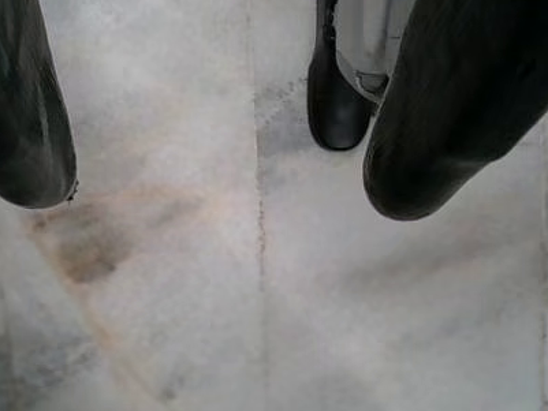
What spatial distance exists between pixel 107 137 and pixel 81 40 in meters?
0.11

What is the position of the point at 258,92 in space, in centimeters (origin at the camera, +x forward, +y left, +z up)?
(65.0, 1.9, 13.0)

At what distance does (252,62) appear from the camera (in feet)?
2.12

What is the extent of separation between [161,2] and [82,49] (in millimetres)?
105

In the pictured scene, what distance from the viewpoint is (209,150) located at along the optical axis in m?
0.64

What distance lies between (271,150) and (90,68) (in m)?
0.23

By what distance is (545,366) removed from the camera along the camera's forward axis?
2.279ft

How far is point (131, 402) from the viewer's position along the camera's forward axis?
0.66m

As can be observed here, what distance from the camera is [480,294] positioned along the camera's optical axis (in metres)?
0.68

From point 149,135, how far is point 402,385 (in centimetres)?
42.2

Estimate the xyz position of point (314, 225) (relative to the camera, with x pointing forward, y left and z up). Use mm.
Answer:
(664, -46, -25)

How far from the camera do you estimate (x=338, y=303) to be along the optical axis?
672 mm

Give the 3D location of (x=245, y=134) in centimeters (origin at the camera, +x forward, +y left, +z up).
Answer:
(64.8, 3.5, 8.2)

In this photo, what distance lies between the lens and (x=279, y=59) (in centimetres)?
65.4

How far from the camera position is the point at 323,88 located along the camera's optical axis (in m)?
0.60

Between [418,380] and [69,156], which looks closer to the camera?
[69,156]

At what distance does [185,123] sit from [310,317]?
0.894ft

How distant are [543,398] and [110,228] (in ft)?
1.82

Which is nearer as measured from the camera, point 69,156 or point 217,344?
point 69,156

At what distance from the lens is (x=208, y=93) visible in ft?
2.10
